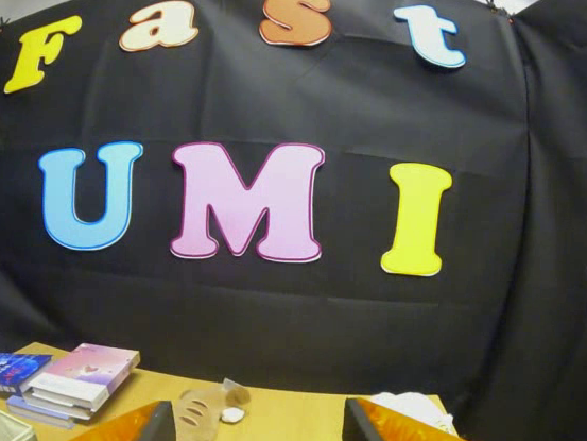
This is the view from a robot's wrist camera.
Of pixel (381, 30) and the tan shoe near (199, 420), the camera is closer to the tan shoe near (199, 420).
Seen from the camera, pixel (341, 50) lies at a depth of 32.9 inches.
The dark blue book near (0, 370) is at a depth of 20.6 inches.
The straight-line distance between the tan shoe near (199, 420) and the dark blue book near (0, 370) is 20.9 inches.
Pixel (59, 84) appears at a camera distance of 32.2 inches.
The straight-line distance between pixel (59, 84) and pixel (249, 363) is 43.3 inches.
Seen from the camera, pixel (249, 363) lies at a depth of 32.2 inches.
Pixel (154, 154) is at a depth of 32.2 inches.
